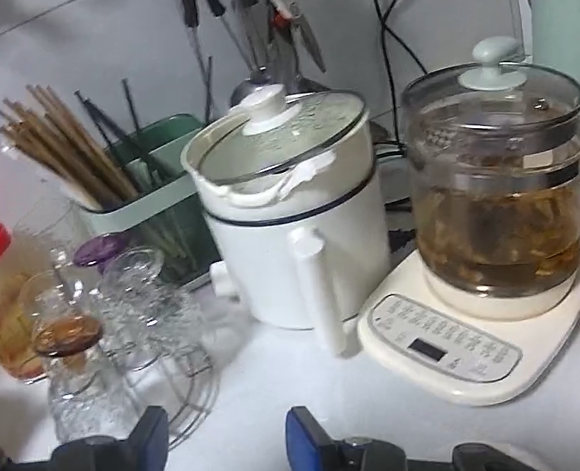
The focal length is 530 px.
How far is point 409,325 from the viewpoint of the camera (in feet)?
1.405

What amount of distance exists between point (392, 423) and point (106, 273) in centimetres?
27.1

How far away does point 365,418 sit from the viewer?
401mm

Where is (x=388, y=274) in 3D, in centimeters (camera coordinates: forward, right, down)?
(51.3, 9.8, 3.7)

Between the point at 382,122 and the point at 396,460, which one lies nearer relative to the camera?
the point at 396,460

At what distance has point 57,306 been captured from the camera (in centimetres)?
42.2

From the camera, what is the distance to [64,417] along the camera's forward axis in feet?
1.203

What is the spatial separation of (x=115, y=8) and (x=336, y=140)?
12.95 inches

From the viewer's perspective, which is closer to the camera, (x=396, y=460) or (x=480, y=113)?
(x=396, y=460)

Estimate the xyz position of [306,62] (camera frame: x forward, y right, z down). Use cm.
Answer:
(61.8, 2.3, -21.1)

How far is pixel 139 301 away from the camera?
424mm

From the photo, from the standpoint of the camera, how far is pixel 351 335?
0.480m

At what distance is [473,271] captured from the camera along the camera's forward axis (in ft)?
1.300

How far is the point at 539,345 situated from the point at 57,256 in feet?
1.486

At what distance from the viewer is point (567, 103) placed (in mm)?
325

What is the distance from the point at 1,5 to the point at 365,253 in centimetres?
46.7

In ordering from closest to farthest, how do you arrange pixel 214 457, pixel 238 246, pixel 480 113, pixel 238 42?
pixel 480 113 < pixel 214 457 < pixel 238 246 < pixel 238 42

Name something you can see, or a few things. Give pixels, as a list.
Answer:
- white plate (520, 456)
